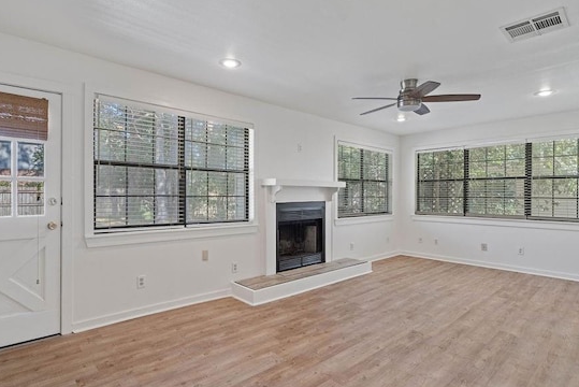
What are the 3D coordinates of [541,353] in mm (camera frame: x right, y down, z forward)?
(2064, 1311, 2723)

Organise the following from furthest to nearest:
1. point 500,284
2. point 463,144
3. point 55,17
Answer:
point 463,144 → point 500,284 → point 55,17

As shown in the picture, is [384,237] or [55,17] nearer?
[55,17]

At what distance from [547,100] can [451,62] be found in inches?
90.2

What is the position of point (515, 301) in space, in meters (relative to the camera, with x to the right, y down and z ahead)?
(2.72, 1.31, 4.03)

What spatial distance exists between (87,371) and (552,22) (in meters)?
4.27

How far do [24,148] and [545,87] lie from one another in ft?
18.1

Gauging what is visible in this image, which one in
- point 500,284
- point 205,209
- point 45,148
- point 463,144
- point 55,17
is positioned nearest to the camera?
point 55,17

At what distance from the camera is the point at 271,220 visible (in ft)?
14.7

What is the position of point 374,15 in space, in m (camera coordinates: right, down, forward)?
(0.61, -1.28, 2.44)

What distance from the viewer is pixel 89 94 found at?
121 inches

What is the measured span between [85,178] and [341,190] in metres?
4.04

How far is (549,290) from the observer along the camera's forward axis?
14.8ft

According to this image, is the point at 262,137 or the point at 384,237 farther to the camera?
the point at 384,237

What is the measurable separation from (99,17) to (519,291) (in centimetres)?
553

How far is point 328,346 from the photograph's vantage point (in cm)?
275

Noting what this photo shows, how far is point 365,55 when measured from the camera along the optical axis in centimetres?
311

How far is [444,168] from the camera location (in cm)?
657

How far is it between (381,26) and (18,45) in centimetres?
299

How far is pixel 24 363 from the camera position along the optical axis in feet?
7.76

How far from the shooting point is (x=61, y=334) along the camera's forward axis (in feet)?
9.34

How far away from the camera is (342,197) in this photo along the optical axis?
19.5 ft
